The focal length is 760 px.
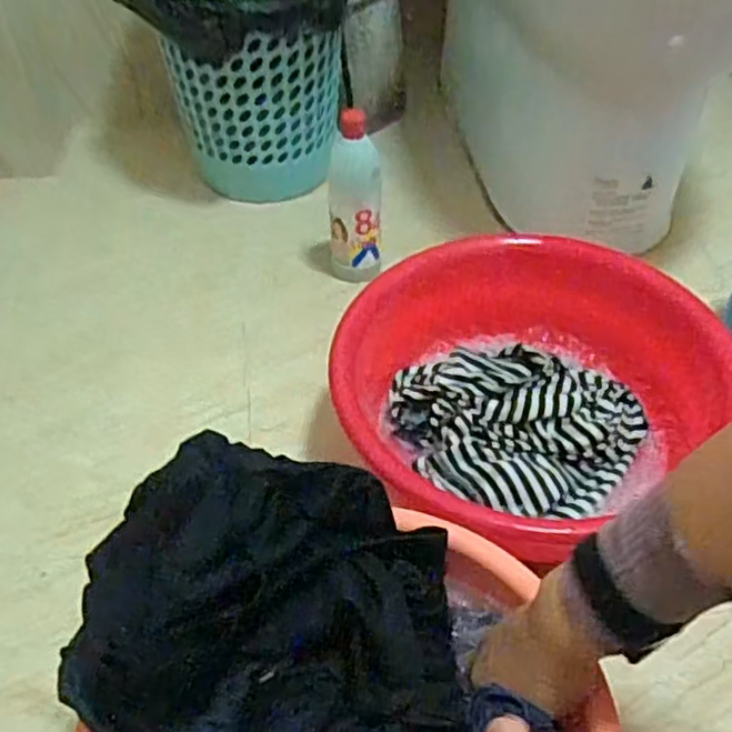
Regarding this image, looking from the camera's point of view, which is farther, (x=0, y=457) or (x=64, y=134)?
(x=64, y=134)

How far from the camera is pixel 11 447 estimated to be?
2.541ft

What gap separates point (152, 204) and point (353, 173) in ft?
0.89

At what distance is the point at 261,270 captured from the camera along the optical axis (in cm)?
96.6

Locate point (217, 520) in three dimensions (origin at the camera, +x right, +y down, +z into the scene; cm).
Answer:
(-9.7, 10.3, 49.1)

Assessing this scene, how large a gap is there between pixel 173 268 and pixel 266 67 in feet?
0.83

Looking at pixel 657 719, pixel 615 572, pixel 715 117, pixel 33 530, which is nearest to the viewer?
pixel 615 572

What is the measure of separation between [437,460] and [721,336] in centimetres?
29.5

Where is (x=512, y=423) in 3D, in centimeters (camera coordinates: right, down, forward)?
(14.3, 5.9, 73.7)

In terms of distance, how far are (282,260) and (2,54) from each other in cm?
44.4

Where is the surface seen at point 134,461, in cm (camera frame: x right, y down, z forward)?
(-23.2, 9.9, 76.2)

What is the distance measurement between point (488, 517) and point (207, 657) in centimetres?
23.7

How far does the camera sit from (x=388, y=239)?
1.04 metres

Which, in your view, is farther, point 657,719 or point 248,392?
point 248,392

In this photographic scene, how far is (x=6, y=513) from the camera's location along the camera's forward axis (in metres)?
0.72

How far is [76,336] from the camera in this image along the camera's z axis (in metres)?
0.88

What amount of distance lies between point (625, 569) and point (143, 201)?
85.9cm

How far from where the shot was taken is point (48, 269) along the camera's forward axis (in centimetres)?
97.5

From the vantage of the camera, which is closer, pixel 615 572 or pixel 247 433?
pixel 615 572

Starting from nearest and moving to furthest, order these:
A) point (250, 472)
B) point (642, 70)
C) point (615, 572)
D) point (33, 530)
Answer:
point (615, 572)
point (250, 472)
point (33, 530)
point (642, 70)

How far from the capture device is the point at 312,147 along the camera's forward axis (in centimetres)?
102.5

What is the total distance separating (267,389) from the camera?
0.83 metres

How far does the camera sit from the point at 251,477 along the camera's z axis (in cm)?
50.3
